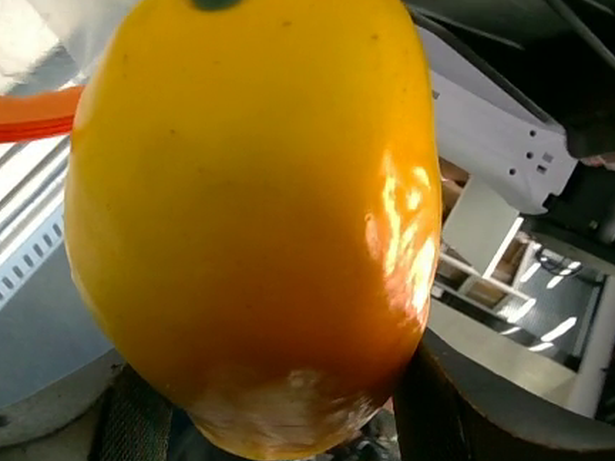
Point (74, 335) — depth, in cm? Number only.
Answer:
54.1
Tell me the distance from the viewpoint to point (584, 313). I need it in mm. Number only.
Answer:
3741
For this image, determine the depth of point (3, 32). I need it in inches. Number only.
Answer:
12.1
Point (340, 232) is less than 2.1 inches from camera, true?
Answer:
No
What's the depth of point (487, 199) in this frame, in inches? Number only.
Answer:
43.7
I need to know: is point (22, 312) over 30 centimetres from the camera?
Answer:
Yes
